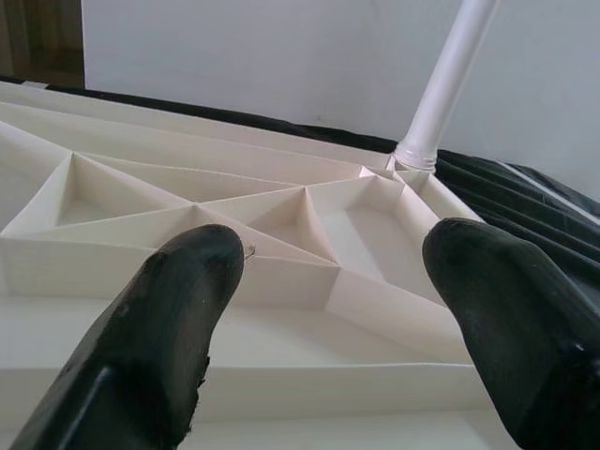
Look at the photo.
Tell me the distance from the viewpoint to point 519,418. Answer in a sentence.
Point 519,418 appears at a camera distance of 6.7 cm.
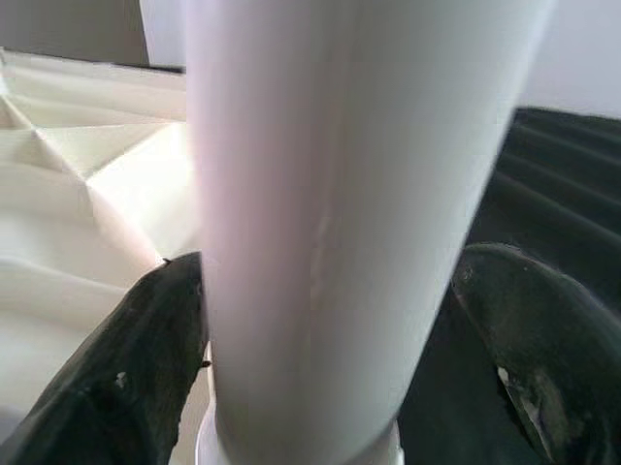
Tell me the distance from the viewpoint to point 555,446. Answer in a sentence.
Point 555,446 appears at a camera distance of 6.5 cm.
